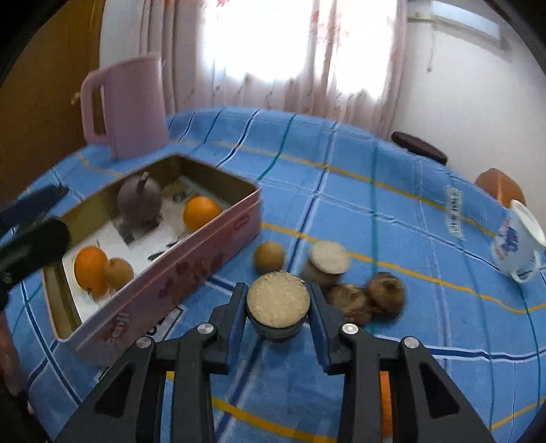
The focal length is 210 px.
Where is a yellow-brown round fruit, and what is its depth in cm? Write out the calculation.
Location: (268, 254)
Endpoints: (254, 259), (284, 253)
Span in the image = √((284 - 254)² + (259 - 253)²) = 31 px
Actual span ≈ 2.4 cm
Depth = focal length · actual span / span in the image = 210 · 2.4 / 31 = 16.3 cm
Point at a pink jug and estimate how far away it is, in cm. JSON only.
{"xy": [133, 102], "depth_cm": 26.8}
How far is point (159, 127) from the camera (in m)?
0.34
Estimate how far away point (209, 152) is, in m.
0.34
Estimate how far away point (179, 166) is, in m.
0.24
